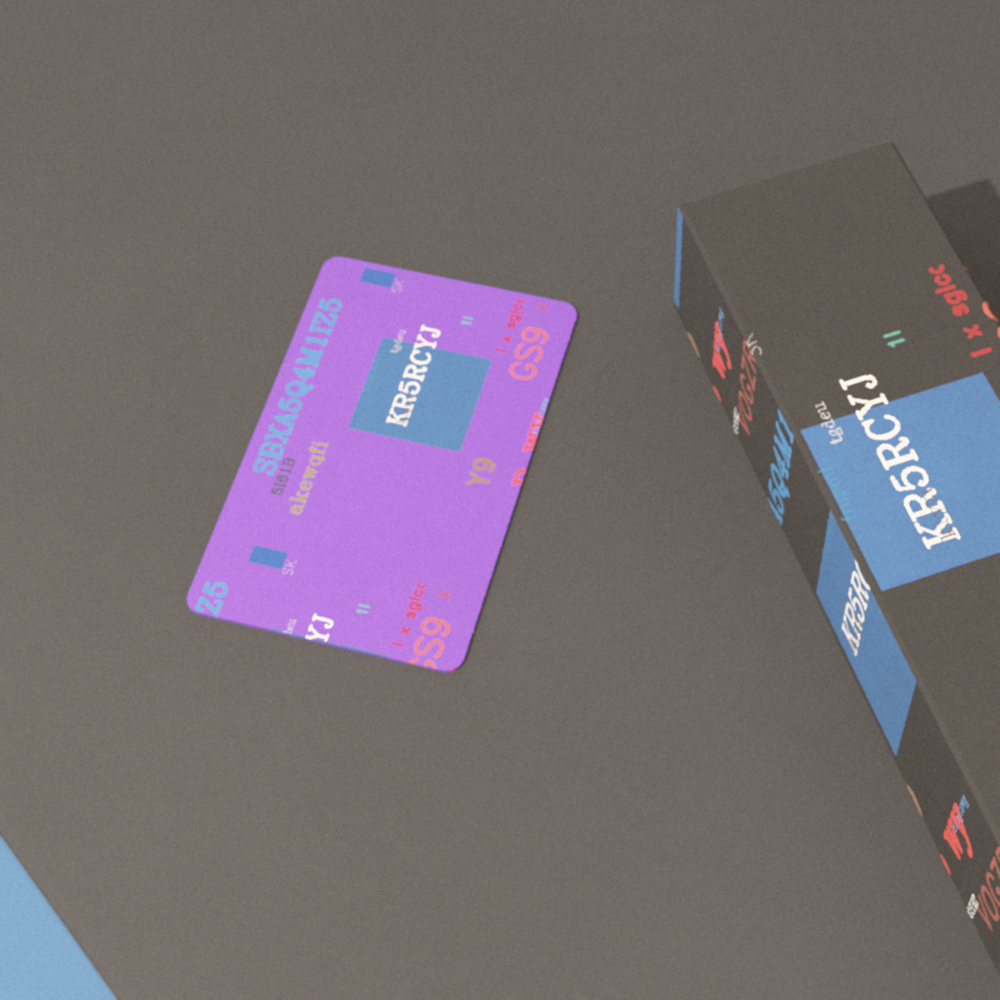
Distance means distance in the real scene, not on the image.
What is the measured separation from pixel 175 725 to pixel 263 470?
0.181 ft

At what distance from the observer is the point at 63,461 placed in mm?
412

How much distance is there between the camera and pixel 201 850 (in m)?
0.368

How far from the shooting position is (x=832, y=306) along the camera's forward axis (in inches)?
15.04

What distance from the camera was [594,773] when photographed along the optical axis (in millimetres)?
372

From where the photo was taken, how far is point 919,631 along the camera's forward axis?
34.7cm

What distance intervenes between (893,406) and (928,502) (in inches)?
0.80

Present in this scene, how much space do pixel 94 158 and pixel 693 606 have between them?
0.548 feet

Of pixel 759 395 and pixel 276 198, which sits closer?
pixel 759 395

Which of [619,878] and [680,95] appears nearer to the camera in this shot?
[619,878]

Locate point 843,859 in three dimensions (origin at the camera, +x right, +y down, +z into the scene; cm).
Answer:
(5.9, 6.2, 36.1)

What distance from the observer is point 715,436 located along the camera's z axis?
40.8cm

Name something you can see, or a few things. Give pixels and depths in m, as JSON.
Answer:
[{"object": "card", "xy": [386, 464], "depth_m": 0.407}]

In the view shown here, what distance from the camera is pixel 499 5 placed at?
1.542 ft

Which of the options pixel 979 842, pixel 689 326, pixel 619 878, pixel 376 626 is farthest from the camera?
pixel 689 326

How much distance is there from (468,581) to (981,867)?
0.108 meters

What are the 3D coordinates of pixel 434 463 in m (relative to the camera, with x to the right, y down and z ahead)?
(-0.013, -0.007, 0.406)

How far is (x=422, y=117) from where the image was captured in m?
0.454
